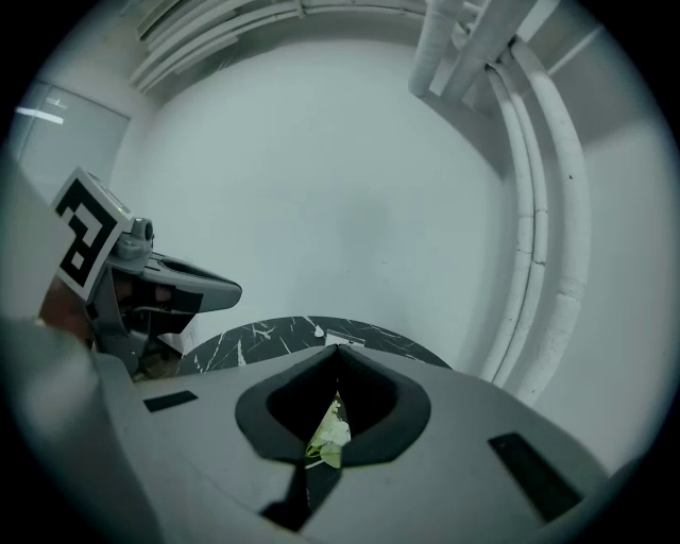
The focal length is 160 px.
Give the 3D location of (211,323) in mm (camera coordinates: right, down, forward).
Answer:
(-623, 260, 633)

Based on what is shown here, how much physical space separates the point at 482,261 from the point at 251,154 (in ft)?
4.19

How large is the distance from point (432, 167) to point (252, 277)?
1.01m

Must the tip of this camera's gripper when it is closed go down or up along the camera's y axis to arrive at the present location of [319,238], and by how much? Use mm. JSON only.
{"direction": "up", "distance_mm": 192}

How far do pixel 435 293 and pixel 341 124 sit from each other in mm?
916

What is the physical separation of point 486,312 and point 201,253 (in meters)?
1.60

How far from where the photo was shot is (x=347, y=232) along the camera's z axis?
68.4cm

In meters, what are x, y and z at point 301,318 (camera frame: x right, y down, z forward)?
(-0.178, 0.218, 0.695)

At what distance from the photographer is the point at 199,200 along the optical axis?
0.73m

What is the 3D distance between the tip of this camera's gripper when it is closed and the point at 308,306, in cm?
66.4

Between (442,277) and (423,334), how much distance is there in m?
0.28

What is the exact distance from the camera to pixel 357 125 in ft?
2.01

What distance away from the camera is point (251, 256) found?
0.73 metres

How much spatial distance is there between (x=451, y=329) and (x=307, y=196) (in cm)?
93.8

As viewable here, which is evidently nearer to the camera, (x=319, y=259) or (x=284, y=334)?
(x=284, y=334)

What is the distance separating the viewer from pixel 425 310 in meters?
0.68

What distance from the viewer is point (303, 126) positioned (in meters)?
0.63

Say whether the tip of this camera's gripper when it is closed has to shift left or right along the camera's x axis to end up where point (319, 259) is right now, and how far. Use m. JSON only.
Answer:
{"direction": "left", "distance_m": 0.089}

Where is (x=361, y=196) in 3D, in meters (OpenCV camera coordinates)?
(0.091, -0.321, 0.658)

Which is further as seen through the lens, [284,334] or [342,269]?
[342,269]

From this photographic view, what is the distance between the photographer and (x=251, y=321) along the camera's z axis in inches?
25.57

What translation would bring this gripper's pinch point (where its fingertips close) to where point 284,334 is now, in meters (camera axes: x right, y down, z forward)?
(-0.199, 0.182, 0.439)

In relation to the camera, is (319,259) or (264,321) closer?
(264,321)

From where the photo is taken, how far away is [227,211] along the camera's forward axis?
717 millimetres

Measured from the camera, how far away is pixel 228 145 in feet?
2.19
